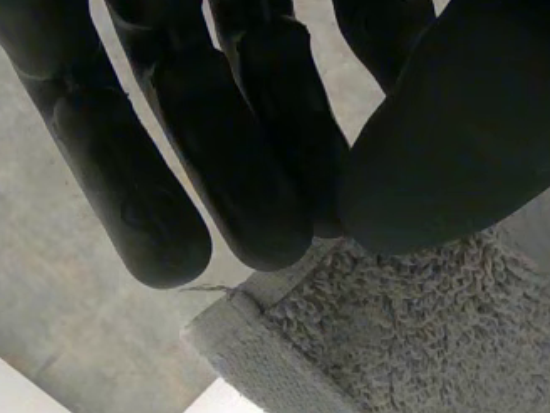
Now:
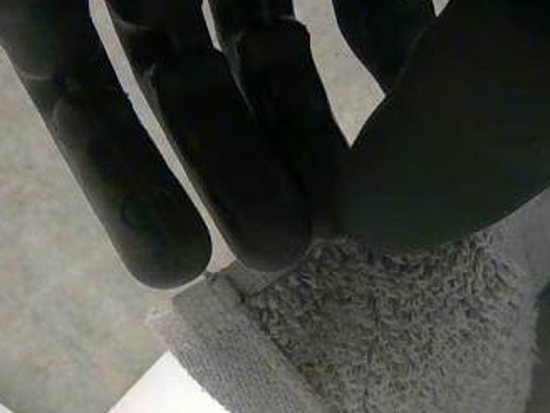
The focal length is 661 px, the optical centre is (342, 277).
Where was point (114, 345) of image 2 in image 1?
[180, 356]
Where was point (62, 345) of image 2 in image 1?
[130, 355]
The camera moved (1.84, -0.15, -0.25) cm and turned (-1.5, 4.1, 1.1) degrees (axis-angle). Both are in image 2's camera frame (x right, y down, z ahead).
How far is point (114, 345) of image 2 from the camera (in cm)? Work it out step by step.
Match in image 1: (180, 356)
Lens distortion: small
Without the rotation = (180, 356) rotated by (1.5, -4.1, -1.1) degrees = (131, 344)
Shift in x = 131 - 114 = 17 px
Pixels from centre = 131 - 342 = -211 px
Depth = (focal length * move right - pixels from centre * move ahead) / shift = (661 * 1.84 - (-211) * (-0.25)) / 17 = (1216.24 - 52.75) / 17 = 1163.49 / 17 = 68.4 cm
